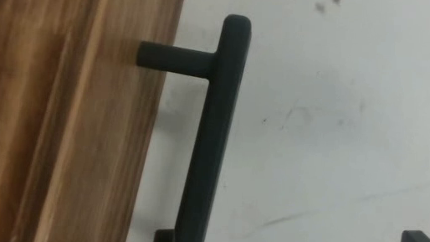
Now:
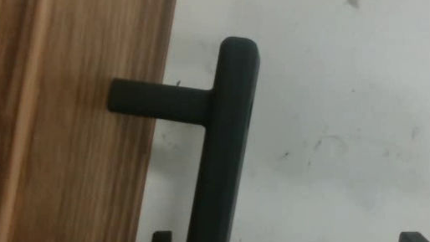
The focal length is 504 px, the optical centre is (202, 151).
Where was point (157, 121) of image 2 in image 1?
[164, 87]
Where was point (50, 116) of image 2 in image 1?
[106, 50]
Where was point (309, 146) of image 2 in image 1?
[282, 115]
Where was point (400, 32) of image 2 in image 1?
[355, 32]
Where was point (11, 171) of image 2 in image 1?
[83, 79]
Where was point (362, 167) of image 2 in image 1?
[322, 132]
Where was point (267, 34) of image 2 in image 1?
[254, 28]
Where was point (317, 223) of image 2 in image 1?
[286, 174]
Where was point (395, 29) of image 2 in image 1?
[351, 30]
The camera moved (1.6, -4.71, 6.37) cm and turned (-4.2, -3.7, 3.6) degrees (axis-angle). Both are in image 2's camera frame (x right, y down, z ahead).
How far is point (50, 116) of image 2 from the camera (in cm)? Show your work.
Same point in image 1: (106, 50)
Lens distortion: small
Without the rotation = (106, 50) rotated by (4.2, 3.7, -3.6) degrees = (131, 18)
Disparity in y = 18 - 116 = -98 px
Pixels from centre = 18 - 151 = -133 px
Depth = (focal length * move down - pixels from centre * move ahead) / disparity = (504 * (-4.71) - (-133) * 6.37) / (-98) = (-2373.84 - (-847.21)) / (-98) = -1526.63 / (-98) = 15.6 cm
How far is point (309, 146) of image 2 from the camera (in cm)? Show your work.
Same point in image 1: (282, 115)
Lens distortion: small
Without the rotation = (282, 115) rotated by (4.2, 3.7, -3.6) degrees = (313, 71)
Disparity in y = 71 - 146 = -75 px
Pixels from centre = 71 - 151 = -80 px
Depth = (focal length * move down - pixels from centre * move ahead) / disparity = (504 * (-4.71) - (-80) * 6.37) / (-75) = (-2373.84 - (-509.6)) / (-75) = -1864.24 / (-75) = 24.9 cm
